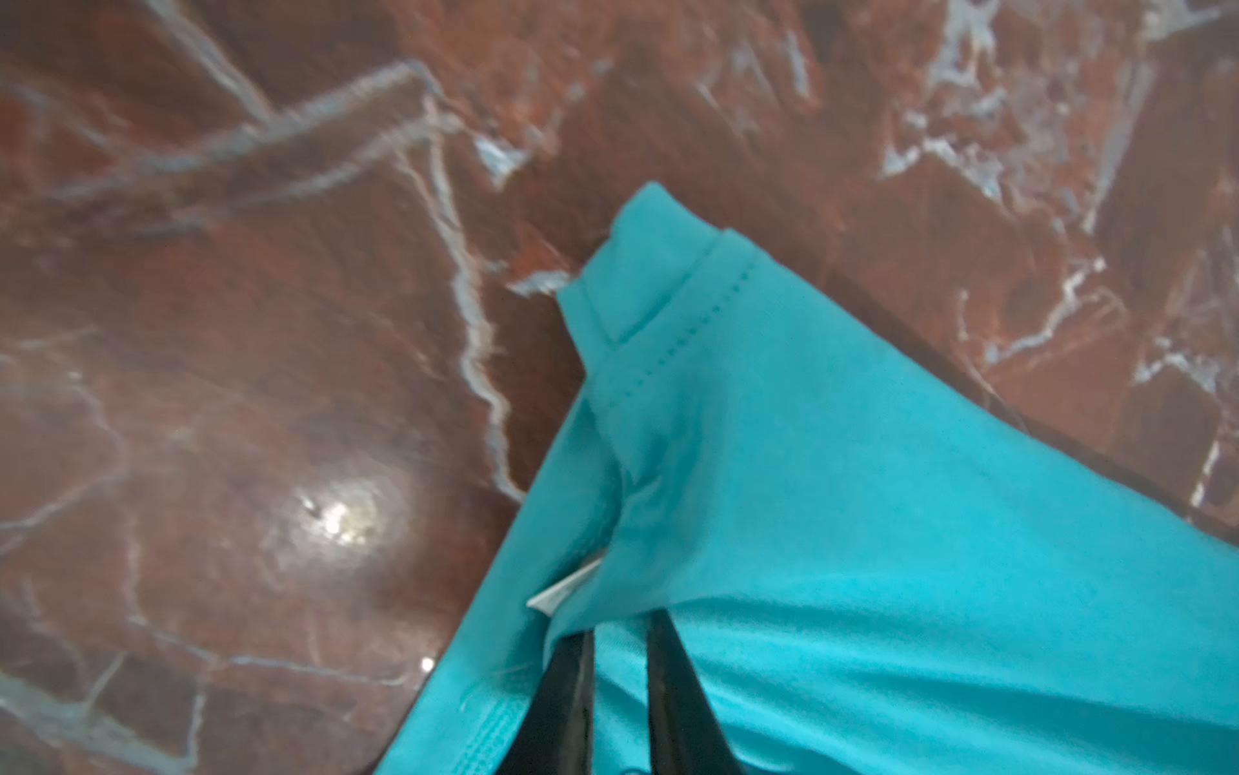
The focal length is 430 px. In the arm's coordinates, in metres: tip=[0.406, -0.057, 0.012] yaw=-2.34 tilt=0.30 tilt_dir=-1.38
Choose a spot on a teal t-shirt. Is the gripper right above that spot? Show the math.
Teal t-shirt: at (936, 604)
Where the gripper would land: (613, 635)
Offset right in the picture ~ 0.083 m
Offset up in the picture ~ -0.004 m
Picture right, in the arm's axes = (cos(yaw), sin(yaw)) = (cos(-2.34), sin(-2.34)) = (-0.696, -0.718)
Picture up, in the arm's axes = (-sin(yaw), cos(yaw)) = (0.718, -0.696)
Move = offset right * picture right + offset up * picture up = 0.083 * (-0.696, -0.718) + (-0.004) * (0.718, -0.696) = (-0.061, -0.057) m
Goal = tip + move = (0.406, -0.057) + (-0.061, -0.057) = (0.345, -0.114) m
Length of the move = sqrt((-0.061)**2 + (-0.057)**2) = 0.083 m
Lined up (within 0.02 m)? 0.083 >= 0.02, so no
